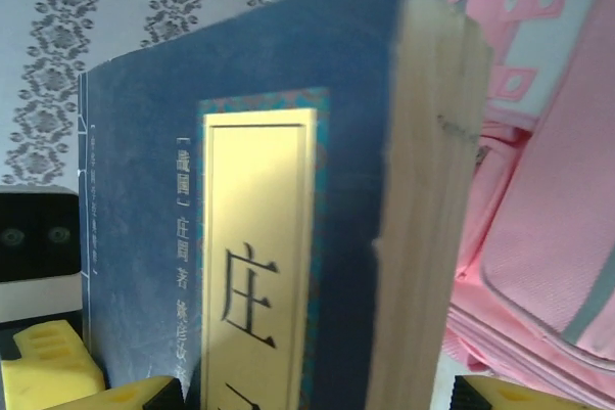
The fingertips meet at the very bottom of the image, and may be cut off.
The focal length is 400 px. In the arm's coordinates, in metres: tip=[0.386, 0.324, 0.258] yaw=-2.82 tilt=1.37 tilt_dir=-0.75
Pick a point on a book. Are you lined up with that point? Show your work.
Book: at (275, 198)
Going straight down, the gripper lands at: (318, 395)
Gap right in the picture ≈ 0.038 m (measured in the arm's xy plane; from this camera angle, the point appears left of the landing spot)
Gap up in the picture ≈ 0.022 m
Picture right, in the arm's axes = (cos(yaw), sin(yaw)) = (cos(-2.82), sin(-2.82)) = (-0.949, -0.316)
Picture up, in the arm's axes = (-sin(yaw), cos(yaw)) = (0.316, -0.949)
Move = gap right × picture right + gap up × picture up = 0.038 × (-0.949, -0.316) + 0.022 × (0.316, -0.949) = (-0.029, -0.033) m
New position = tip + move = (0.386, 0.324) + (-0.029, -0.033) = (0.357, 0.291) m
Distance to move = √((-0.029)² + (-0.033)²) = 0.044 m
Lined up (within 0.02 m)? 0.044 ≥ 0.02, so no
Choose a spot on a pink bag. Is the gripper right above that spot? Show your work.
Pink bag: at (562, 198)
Going straight down, the gripper lands at: (318, 395)
Gap right in the picture ≈ -0.020 m (measured in the arm's xy plane; from this camera angle, the point appears right of the landing spot)
Gap up in the picture ≈ 0.130 m
Picture right, in the arm's axes = (cos(yaw), sin(yaw)) = (cos(-2.82), sin(-2.82)) = (-0.949, -0.316)
Picture up, in the arm's axes = (-sin(yaw), cos(yaw)) = (0.316, -0.949)
Move = gap right × picture right + gap up × picture up = -0.020 × (-0.949, -0.316) + 0.130 × (0.316, -0.949) = (0.060, -0.117) m
New position = tip + move = (0.386, 0.324) + (0.060, -0.117) = (0.446, 0.207) m
Distance to move = √(0.060² + (-0.117)²) = 0.131 m
Lined up (within 0.02 m)? 0.131 ≥ 0.02, so no
